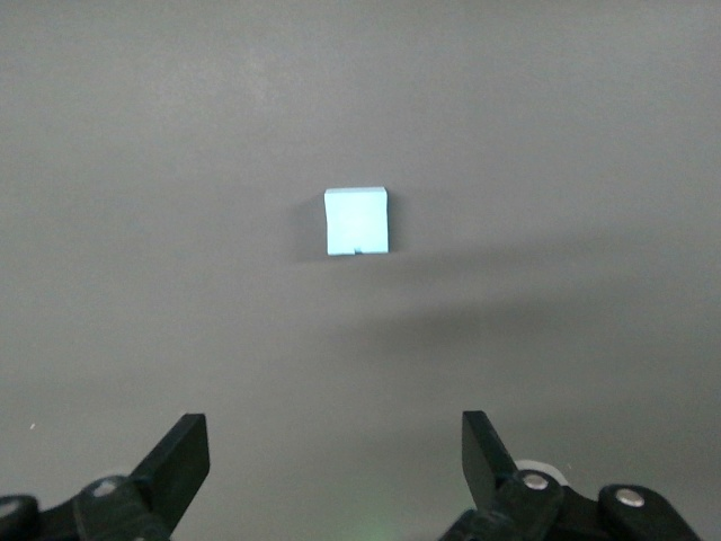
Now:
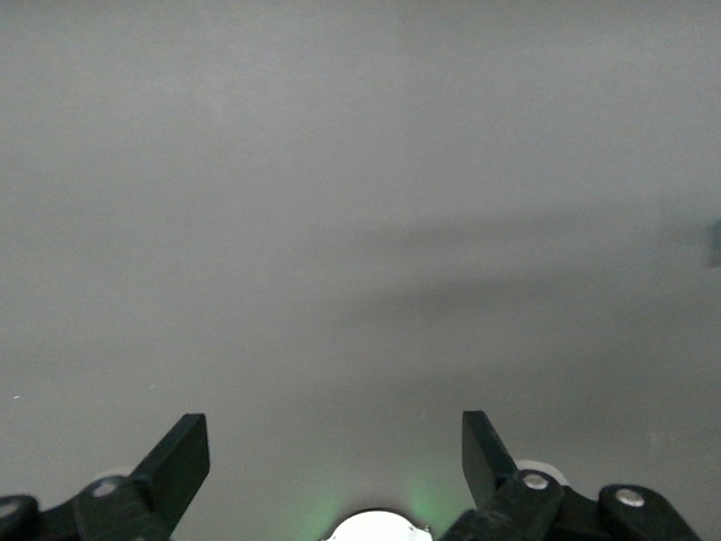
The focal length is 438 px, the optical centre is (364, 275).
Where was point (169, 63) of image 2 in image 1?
[206, 44]
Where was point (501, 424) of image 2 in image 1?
[579, 449]
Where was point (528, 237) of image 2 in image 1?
[610, 230]
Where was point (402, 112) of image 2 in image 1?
[466, 90]
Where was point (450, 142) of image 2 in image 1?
[519, 124]
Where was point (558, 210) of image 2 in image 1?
[643, 198]
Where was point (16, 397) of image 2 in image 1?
[33, 425]
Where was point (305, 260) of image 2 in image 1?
[356, 263]
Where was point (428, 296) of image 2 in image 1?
[495, 302]
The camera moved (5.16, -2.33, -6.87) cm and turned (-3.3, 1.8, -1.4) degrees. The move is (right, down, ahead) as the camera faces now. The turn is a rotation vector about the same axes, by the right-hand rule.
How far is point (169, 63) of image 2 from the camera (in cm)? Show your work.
Match in image 1: (206, 44)
Lens distortion: small
Without the rotation = (206, 44) rotated by (3.3, -1.8, 1.4) degrees = (191, 3)
Shift in y = 3 - 63 = -60 px
Pixels from centre = 3 - 275 = -272 px
Depth = (focal length * move down - pixels from centre * move ahead) / shift = (438 * (-2.33) - (-272) * (-6.87)) / (-60) = (-1020.54 - 1868.64) / (-60) = -2889.18 / (-60) = 48.2 cm
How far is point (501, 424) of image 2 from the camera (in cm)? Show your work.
Match in image 1: (579, 449)
Lens distortion: small
Without the rotation = (579, 449) rotated by (3.3, -1.8, 1.4) degrees = (554, 423)
Shift in x = 554 - 501 = 53 px
Pixels from centre = 554 - 364 = 190 px
Depth = (focal length * move right - pixels from centre * move ahead) / shift = (438 * 5.16 - 190 * (-6.87)) / 53 = (2260.08 - (-1305.3)) / 53 = 3565.38 / 53 = 67.3 cm
